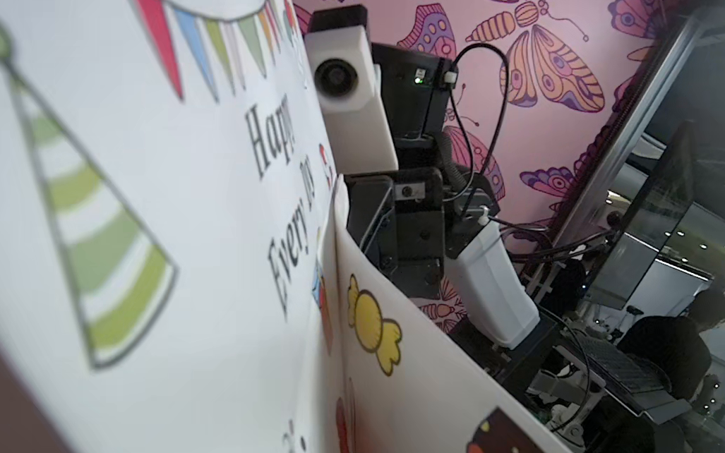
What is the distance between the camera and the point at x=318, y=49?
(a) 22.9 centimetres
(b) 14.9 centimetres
(a)
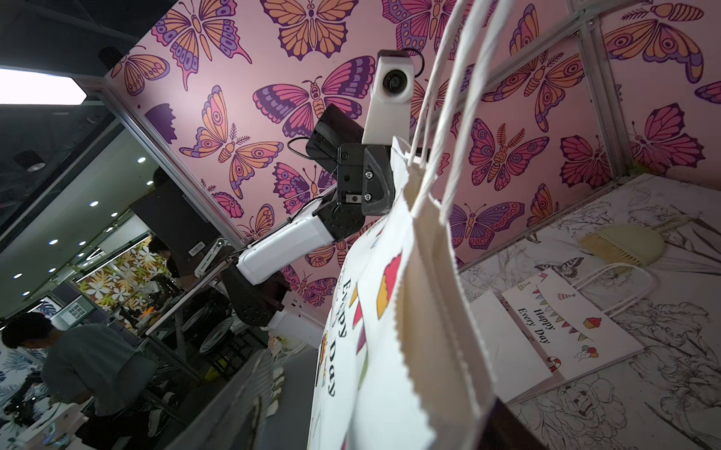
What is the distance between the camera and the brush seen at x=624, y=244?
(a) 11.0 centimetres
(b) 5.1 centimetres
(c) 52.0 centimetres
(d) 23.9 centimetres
(c)
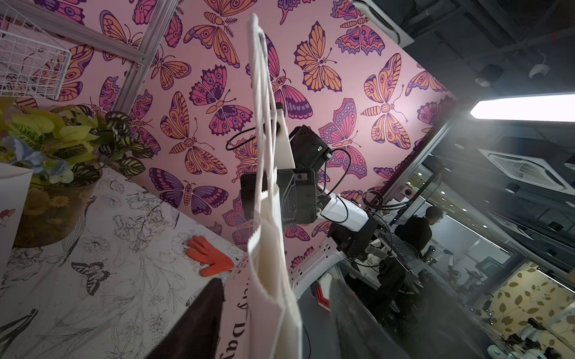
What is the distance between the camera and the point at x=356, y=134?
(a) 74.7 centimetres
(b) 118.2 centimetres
(a)
